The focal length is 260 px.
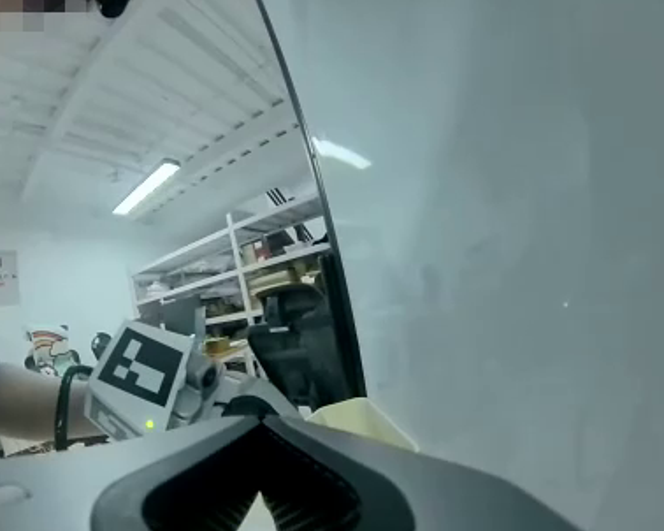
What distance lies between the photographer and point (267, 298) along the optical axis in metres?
0.992

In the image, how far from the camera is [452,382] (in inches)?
5.96

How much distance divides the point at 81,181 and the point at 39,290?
1.271m

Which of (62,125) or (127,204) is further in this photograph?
(127,204)

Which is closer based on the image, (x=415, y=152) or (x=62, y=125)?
(x=415, y=152)

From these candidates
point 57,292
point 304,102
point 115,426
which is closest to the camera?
point 115,426

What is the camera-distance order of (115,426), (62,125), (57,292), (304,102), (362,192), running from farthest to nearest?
(57,292) > (62,125) > (304,102) > (362,192) > (115,426)

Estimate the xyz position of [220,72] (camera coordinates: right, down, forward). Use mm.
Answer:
(-751, -1482, 1661)

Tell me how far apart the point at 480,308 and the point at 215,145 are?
297.8cm

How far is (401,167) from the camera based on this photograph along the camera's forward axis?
0.168 meters

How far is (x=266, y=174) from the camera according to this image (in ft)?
9.427

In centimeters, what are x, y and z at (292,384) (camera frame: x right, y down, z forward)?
(-15.5, 51.2, 107.2)

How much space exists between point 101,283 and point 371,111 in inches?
135.42

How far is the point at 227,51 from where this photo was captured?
1507 millimetres

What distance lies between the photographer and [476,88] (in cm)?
10.1

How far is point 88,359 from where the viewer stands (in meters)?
1.943

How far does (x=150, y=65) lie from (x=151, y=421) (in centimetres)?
219.4

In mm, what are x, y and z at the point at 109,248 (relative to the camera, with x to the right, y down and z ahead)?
(-2698, -267, 2537)

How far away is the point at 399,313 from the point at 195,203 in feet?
11.623

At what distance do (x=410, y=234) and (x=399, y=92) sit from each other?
8.6cm

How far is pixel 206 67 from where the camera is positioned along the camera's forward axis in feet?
5.124

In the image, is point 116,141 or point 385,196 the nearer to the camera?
point 385,196

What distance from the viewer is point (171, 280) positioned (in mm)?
3183
